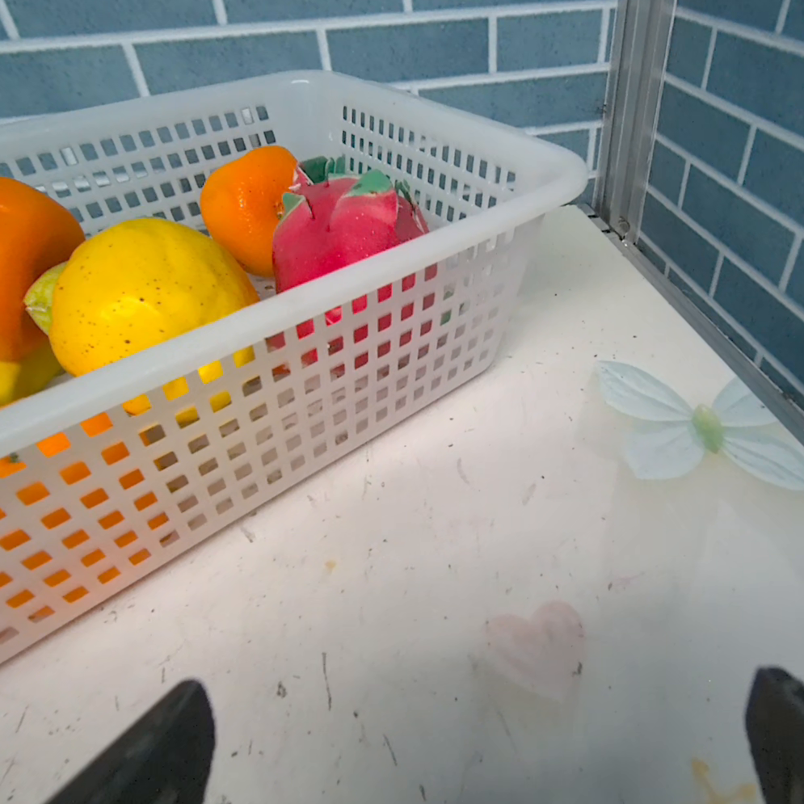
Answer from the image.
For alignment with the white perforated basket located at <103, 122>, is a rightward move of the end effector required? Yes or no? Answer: No.
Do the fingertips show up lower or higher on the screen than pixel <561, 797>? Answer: Higher.
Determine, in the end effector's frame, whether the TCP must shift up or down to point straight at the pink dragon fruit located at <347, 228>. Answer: up
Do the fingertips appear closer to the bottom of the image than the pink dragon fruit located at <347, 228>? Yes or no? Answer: Yes.
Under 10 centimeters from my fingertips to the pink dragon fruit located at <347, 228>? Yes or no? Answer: No.
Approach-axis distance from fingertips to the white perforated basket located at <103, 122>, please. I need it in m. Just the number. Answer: 0.278
